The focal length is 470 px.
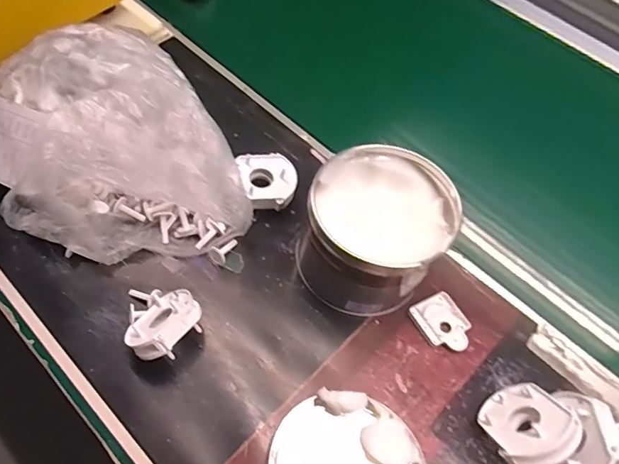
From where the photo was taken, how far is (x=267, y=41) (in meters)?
0.765

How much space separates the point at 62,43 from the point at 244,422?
1.329 ft

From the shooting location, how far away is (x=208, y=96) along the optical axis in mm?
602

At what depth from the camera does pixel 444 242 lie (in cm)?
41.3

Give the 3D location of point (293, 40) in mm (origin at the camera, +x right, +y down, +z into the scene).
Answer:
(-32, -298, 783)

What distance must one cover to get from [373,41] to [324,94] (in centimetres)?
11.2

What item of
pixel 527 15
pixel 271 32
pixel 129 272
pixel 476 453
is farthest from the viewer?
pixel 527 15

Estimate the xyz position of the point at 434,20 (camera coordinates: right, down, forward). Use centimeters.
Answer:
(19.6, -34.0, 85.4)

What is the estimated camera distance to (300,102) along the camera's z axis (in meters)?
0.844

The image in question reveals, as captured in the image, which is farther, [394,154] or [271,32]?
[271,32]

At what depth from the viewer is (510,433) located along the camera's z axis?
398mm

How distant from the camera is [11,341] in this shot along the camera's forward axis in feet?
4.881

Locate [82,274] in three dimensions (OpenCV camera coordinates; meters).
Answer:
(-0.235, 0.045, 0.454)

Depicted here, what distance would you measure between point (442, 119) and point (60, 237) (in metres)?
0.726

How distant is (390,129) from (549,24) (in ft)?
0.914

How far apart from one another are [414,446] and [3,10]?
62.8 cm

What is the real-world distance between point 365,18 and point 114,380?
693mm

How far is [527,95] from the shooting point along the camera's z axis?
0.902 m

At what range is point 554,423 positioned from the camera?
0.384 meters

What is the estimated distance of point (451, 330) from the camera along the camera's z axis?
0.470 meters

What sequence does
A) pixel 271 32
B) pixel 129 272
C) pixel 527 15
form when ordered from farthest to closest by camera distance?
1. pixel 527 15
2. pixel 271 32
3. pixel 129 272

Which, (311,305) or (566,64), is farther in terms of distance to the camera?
(566,64)
